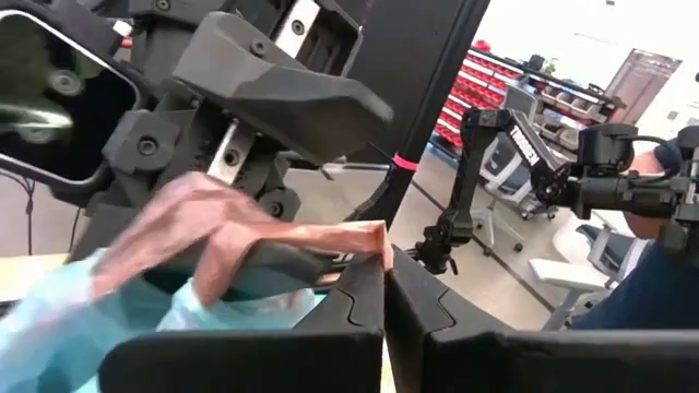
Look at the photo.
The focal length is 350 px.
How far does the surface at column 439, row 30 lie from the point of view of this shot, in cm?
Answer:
Approx. 54.2 centimetres.
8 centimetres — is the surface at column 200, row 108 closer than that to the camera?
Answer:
No.
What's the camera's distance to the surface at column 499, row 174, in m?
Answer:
Approx. 2.506 metres.
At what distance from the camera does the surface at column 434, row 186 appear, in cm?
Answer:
Approx. 321.2 centimetres.
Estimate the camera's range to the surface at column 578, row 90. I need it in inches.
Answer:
Approx. 121.1 inches.
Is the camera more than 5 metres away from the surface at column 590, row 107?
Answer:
No.
